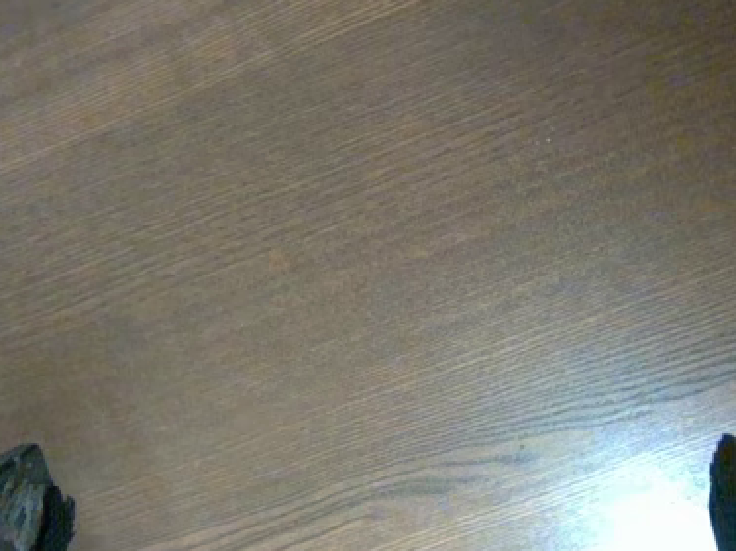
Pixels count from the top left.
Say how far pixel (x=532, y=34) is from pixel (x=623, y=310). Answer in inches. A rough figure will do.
about 7 in
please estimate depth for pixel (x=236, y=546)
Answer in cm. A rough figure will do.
about 38 cm
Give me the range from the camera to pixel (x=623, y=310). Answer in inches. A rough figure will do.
about 15 in
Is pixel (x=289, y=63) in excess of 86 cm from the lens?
no
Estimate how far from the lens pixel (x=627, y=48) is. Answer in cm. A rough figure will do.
about 37 cm
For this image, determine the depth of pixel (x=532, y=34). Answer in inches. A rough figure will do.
about 15 in
